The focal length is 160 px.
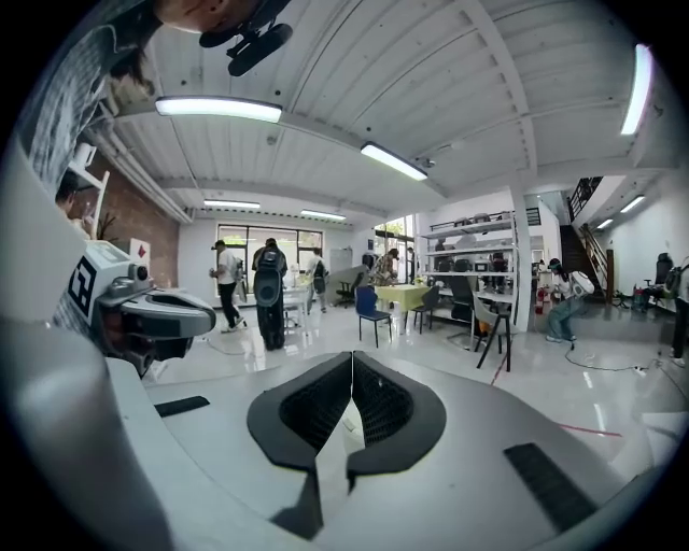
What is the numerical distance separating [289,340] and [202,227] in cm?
438.0

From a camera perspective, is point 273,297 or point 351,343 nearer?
point 273,297

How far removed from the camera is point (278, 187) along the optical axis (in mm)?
3038

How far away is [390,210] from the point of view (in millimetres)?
4477

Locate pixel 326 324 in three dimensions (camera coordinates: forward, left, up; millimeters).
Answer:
(3210, 479, -1010)

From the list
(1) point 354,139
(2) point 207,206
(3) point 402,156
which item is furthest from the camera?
(2) point 207,206

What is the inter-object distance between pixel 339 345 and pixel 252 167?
10.759ft

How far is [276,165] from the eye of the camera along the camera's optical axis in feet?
7.626

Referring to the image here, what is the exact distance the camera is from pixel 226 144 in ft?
5.295

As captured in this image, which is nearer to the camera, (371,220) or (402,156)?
(402,156)

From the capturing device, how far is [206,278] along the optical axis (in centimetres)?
385.5

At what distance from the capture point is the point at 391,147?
6.617 ft

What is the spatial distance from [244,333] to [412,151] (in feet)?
13.430

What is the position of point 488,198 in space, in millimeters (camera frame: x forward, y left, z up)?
(4755, -5226, 2898)

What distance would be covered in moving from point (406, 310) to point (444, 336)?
30.07 inches

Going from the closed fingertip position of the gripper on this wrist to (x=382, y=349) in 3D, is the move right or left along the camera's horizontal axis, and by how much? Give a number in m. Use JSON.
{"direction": "right", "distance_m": 0.446}

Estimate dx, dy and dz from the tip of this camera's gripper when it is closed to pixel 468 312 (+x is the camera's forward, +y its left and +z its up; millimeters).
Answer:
(1799, -1616, -462)

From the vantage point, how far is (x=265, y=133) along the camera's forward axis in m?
1.602

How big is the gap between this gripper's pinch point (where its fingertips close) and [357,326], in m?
3.108

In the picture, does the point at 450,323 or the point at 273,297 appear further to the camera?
the point at 450,323

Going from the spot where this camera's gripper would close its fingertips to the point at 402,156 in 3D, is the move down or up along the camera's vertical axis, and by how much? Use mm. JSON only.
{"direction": "up", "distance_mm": 1930}

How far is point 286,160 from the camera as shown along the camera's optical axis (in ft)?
7.382

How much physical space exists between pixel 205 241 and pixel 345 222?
449.0 centimetres

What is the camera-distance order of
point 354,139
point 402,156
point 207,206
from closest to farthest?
point 354,139 → point 402,156 → point 207,206

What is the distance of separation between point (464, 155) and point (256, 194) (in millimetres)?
3820

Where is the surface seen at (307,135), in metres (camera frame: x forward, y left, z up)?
(1.732, 0.569, 1.853)

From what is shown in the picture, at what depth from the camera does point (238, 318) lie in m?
2.745
